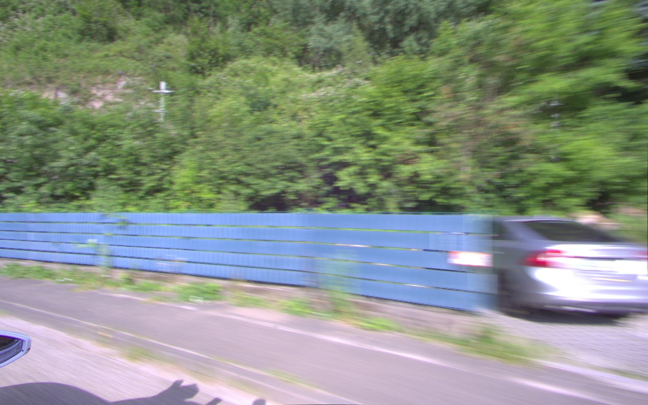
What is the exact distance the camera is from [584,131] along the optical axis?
1011 centimetres

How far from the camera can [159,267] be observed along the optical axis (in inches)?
225

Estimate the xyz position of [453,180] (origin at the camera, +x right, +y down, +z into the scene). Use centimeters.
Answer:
(412, -88, 1058)

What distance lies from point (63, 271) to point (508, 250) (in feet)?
26.6

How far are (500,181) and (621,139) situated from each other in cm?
323

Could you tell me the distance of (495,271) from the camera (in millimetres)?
5125

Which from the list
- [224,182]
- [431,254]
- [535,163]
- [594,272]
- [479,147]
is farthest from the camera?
[224,182]

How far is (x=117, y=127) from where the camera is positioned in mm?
12860

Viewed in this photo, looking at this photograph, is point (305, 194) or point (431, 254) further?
point (305, 194)

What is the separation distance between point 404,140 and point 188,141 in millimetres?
8243

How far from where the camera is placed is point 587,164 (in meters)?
9.21

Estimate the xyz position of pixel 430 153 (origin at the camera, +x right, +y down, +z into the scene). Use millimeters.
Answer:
(4082, -2021, 12705)

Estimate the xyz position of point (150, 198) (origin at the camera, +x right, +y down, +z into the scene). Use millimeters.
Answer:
(-6463, -343, 12310)

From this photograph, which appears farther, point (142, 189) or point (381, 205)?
point (142, 189)

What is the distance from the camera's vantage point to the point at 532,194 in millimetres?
10095

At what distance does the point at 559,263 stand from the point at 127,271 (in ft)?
22.3

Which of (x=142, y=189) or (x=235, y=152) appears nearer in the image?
(x=235, y=152)

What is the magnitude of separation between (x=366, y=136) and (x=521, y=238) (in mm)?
6995

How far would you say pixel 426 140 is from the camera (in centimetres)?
1121

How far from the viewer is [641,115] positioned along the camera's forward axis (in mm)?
9400

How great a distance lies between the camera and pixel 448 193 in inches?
430

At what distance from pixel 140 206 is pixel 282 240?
925 cm

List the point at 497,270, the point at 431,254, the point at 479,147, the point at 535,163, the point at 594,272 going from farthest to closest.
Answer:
the point at 479,147
the point at 535,163
the point at 497,270
the point at 594,272
the point at 431,254
